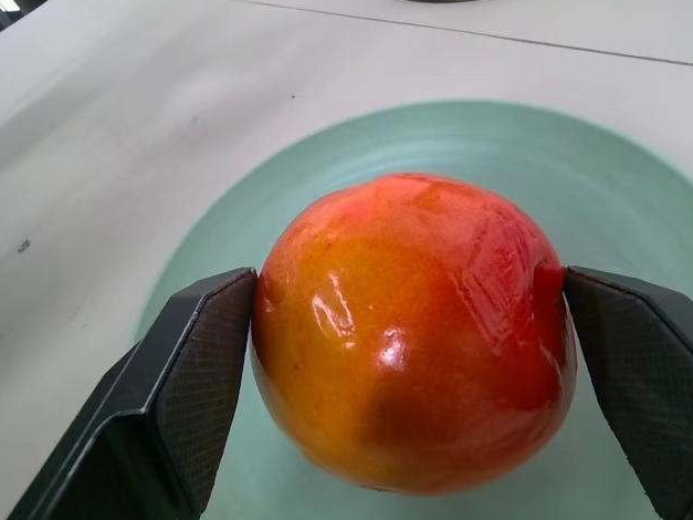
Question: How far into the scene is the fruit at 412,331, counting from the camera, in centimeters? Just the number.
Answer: 7.5

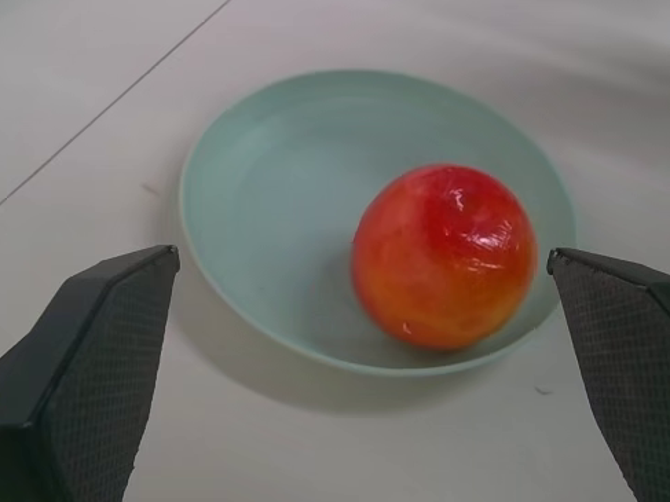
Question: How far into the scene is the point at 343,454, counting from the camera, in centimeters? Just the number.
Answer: 20.8

